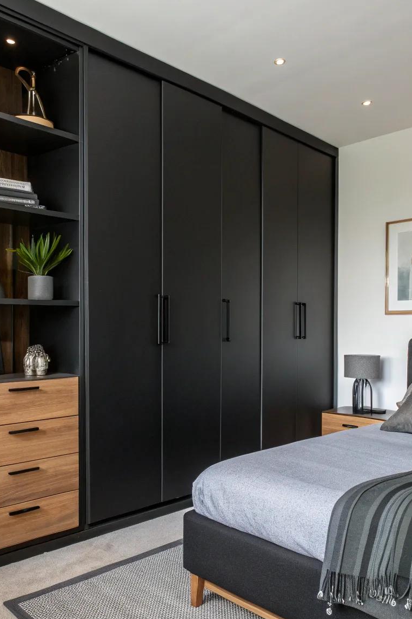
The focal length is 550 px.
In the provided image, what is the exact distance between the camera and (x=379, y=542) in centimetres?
159

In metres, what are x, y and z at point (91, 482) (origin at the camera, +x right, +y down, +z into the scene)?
(-0.60, 0.91, 2.84)

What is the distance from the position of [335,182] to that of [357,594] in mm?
3849

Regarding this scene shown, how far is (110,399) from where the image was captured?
2940 mm

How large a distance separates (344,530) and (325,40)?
2.57 meters

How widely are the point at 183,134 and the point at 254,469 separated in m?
2.20

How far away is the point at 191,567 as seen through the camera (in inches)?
83.6

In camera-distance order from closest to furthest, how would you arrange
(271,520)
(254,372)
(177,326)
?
1. (271,520)
2. (177,326)
3. (254,372)

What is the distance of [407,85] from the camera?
11.8ft

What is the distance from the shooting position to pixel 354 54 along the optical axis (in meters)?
3.19

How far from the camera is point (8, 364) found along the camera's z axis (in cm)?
302

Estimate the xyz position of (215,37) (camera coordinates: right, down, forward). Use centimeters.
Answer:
(5, -148, 301)

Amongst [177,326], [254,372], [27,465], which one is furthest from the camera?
[254,372]

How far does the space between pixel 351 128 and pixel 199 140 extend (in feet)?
4.96

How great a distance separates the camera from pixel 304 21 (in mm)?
2853

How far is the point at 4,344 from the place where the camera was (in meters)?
3.01

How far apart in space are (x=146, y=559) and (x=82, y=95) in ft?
7.73

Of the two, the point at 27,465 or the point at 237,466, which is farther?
the point at 27,465

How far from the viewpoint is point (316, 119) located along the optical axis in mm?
4190

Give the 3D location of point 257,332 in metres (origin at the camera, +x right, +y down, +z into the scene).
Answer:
(0.37, 0.16, 3.95)

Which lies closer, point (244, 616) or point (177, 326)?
point (244, 616)

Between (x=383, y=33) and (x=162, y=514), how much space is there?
294cm

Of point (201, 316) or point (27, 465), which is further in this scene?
point (201, 316)
